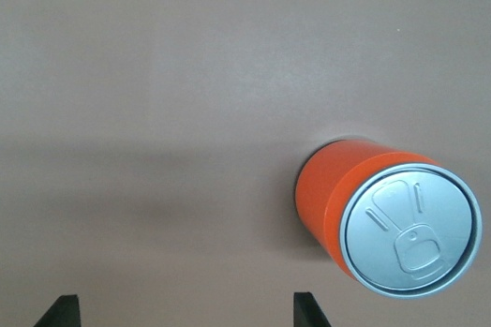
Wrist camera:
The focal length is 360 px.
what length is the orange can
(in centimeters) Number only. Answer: 25.2
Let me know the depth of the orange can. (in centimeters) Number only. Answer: 42.2
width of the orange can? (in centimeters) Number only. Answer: 16.6
